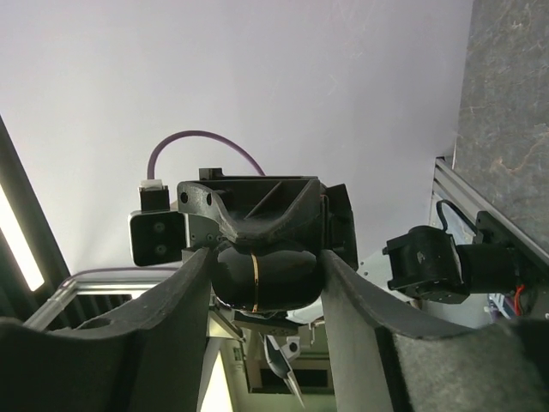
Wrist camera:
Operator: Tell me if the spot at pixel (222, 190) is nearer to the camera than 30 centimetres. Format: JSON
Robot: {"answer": true}
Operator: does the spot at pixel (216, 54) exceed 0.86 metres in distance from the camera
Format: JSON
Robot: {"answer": false}
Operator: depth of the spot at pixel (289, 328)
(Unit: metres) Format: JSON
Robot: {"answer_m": 0.548}
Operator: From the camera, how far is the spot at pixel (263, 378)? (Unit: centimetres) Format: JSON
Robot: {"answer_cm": 483.1}
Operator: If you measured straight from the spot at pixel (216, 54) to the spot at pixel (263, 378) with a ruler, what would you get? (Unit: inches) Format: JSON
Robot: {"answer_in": 198.3}
